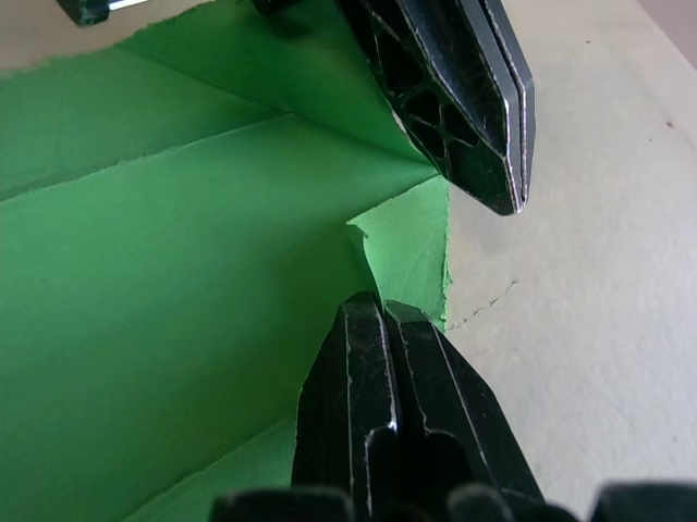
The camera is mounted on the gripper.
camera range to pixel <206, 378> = 0.089 m.
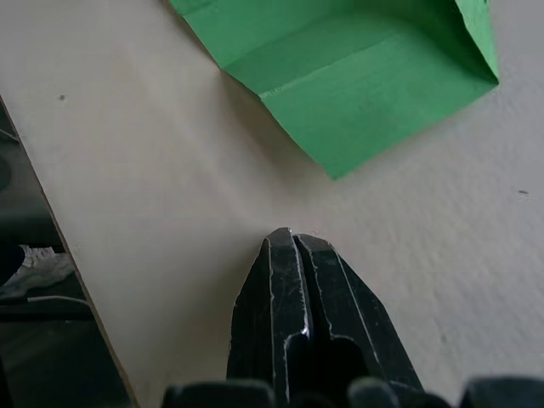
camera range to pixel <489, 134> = 0.116 m.
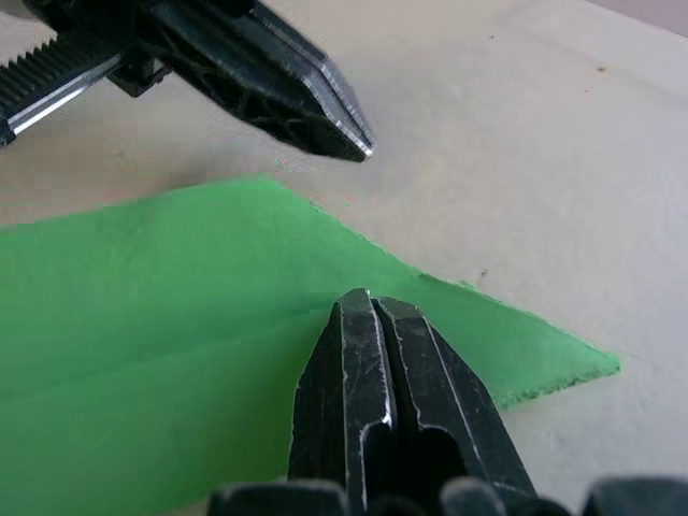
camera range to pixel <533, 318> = 0.110 m.
